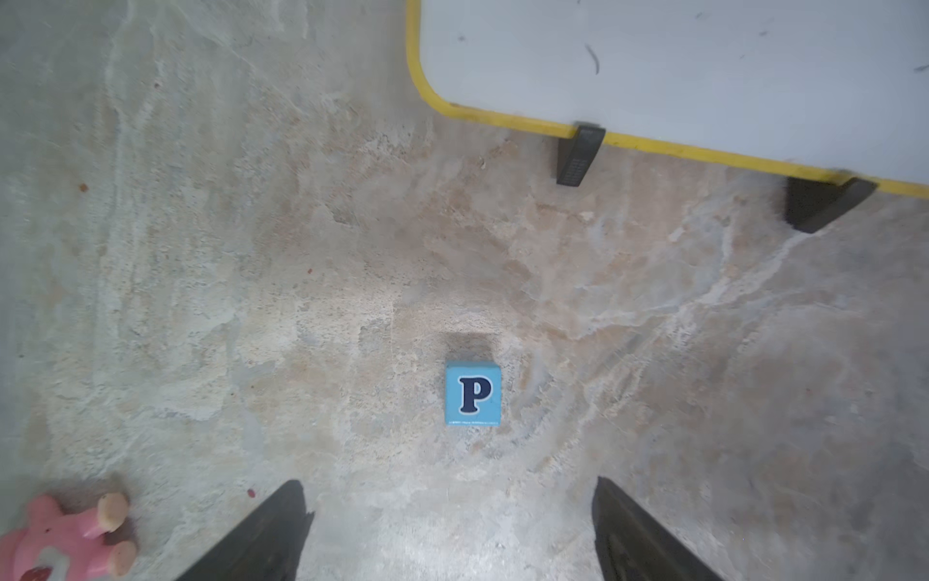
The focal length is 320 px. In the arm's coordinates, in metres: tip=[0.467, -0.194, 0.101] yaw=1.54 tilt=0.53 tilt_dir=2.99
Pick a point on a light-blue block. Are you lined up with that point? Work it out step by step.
Light-blue block: at (472, 378)
Where the gripper would land: (441, 413)
Offset right in the image ≈ 0.014 m
Offset up in the image ≈ 0.020 m
Image right, in the arm's axes = (cos(yaw), sin(yaw)) = (cos(1.54), sin(1.54)) = (0.031, 1.000)
Image up, in the arm's axes = (-sin(yaw), cos(yaw)) = (-1.000, 0.031)
Move = offset right × image right + offset up × image up = 0.014 × (0.031, 1.000) + 0.020 × (-1.000, 0.031) = (-0.020, 0.015) m
New position = tip + move = (0.467, -0.194) + (-0.020, 0.015) = (0.447, -0.179) m
Distance to move = √((-0.020)² + 0.015²) = 0.025 m
Lined up (within 0.02 m)? 0.025 ≥ 0.02, so no
